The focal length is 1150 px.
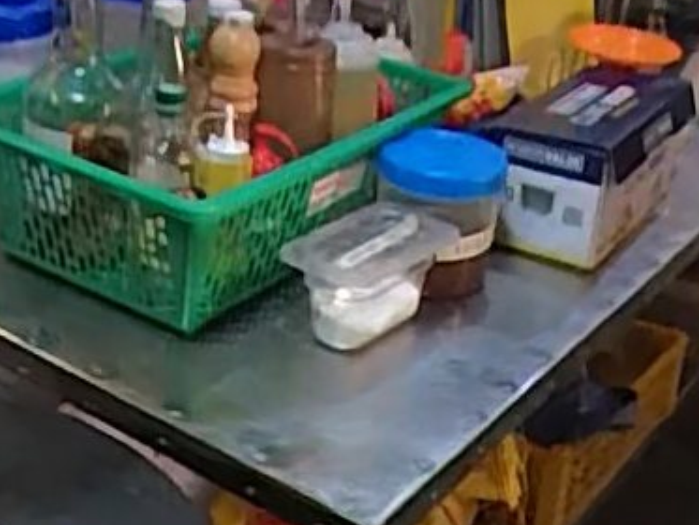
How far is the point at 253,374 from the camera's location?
1.105 m

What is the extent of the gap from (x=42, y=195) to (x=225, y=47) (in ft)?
0.969

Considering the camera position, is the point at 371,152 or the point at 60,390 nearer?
the point at 60,390

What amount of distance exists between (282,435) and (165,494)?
0.127 metres

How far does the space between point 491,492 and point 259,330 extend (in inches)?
12.20

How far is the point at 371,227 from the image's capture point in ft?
3.974

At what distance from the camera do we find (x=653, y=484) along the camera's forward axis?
6.559 ft

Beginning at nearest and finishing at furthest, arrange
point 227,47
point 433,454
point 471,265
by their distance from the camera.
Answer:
point 433,454 < point 471,265 < point 227,47

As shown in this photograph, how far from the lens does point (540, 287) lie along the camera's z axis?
1334mm

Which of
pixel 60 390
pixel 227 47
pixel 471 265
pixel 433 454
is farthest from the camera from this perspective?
pixel 227 47

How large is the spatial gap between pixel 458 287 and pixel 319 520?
38.2cm

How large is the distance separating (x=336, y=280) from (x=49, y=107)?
464 mm

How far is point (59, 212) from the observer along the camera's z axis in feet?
4.203

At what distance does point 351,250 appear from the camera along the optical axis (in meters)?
1.179

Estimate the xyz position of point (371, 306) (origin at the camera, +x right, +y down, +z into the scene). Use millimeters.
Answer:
(22, 43, 1128)

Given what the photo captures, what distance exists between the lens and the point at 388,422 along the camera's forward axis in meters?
1.019

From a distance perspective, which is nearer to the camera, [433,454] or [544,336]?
[433,454]

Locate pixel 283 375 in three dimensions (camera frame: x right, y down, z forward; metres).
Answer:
(-0.063, 0.110, 1.110)

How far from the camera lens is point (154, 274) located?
4.030 feet

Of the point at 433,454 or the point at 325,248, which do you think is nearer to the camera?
the point at 433,454

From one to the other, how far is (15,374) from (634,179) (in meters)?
0.739

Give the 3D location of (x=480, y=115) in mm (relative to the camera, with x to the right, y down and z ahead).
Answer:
(183, -205, 1593)

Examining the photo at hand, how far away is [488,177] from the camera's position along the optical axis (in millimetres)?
1255
